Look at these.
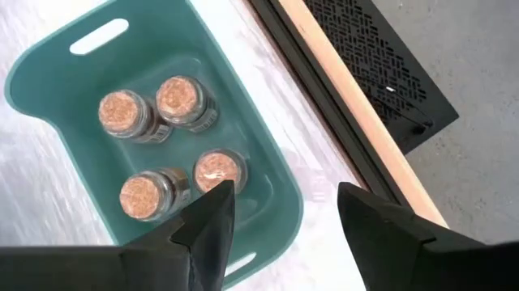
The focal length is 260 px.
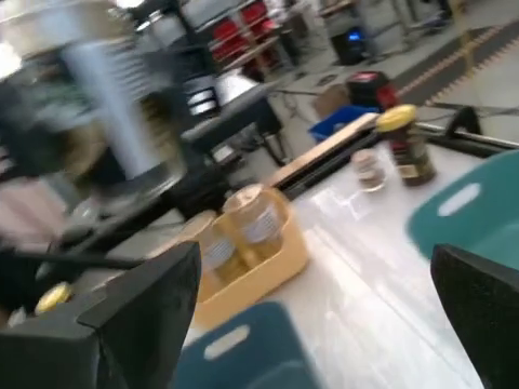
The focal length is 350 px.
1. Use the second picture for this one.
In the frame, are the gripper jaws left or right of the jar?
left
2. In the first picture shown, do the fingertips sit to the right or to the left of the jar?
right
